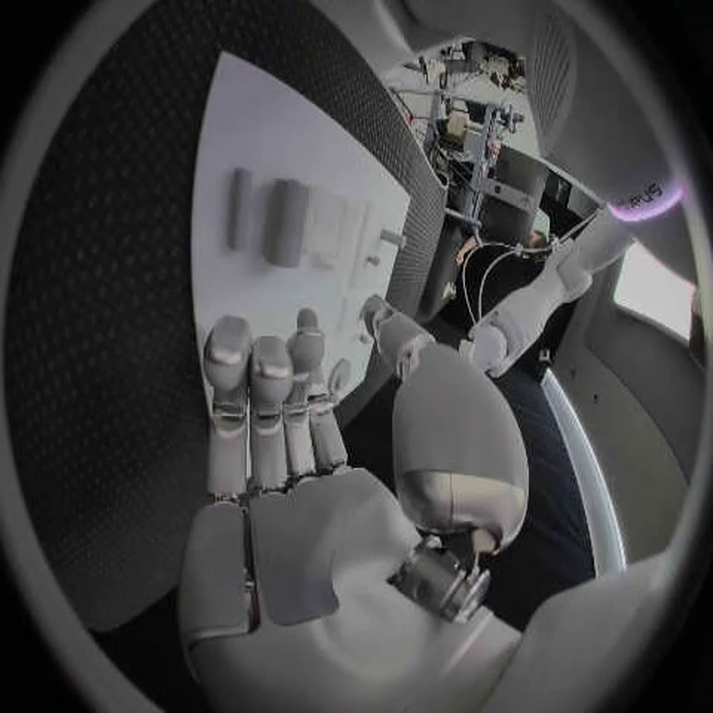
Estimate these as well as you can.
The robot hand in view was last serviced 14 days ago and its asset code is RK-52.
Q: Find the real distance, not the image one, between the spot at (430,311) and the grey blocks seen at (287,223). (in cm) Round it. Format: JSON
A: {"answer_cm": 147}
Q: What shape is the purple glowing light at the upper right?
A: A curved arc
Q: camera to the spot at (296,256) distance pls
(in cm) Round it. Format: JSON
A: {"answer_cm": 16}
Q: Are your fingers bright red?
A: No, they're grey.
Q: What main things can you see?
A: I can see a jointed robot hand, a pale panel with raised parts, a dark dotted surface, another robot arm, a purple light and a cluttered background.
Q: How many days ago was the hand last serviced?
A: 14 days ago
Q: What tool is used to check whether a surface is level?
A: A spirit level
